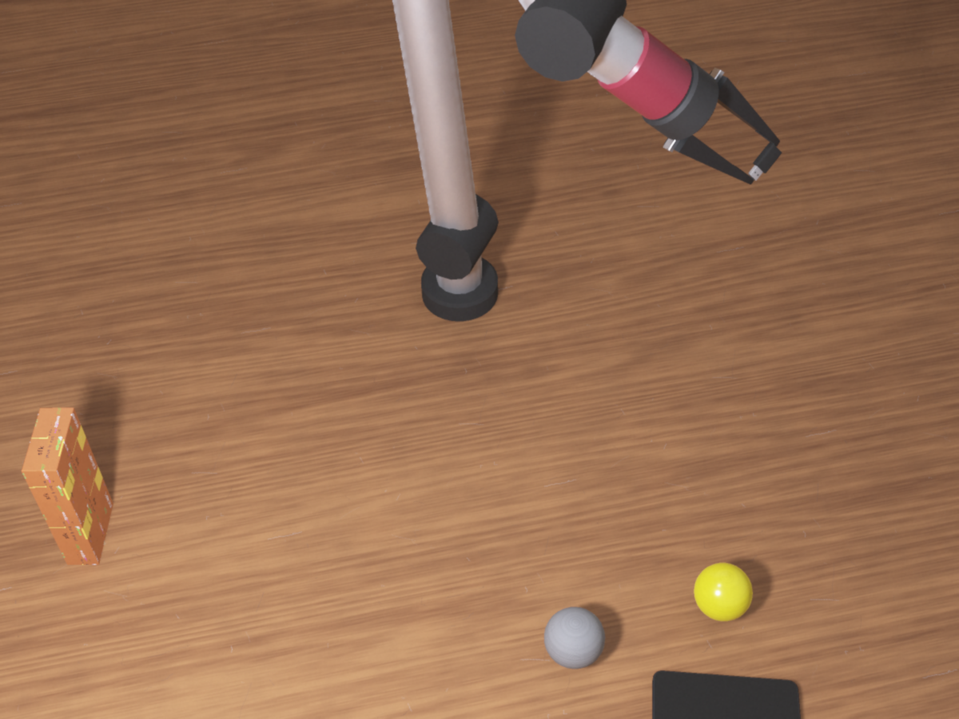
Query: Can you tell how far the ball seen at (723,592) is from the camera? (in feet)
Result: 4.6
Query: How far off is the box seen at (68,486) from the USB stick seen at (765,160)? (in feet)
Result: 2.8
Query: i need the depth for the box seen at (68,486)
(in feet)
Result: 4.6
Query: Which one is deeper in the image, the surface at (108,257) or the USB stick seen at (765,160)?
Result: surface at (108,257)
Query: the depth at the surface at (204,290)? (in feet)
Result: 5.9
Query: The surface at (682,49) is how far from the camera? (in feet)
Result: 7.1
Query: What's the z-distance of the surface at (474,288) from the camera? (in feet)
Result: 5.7
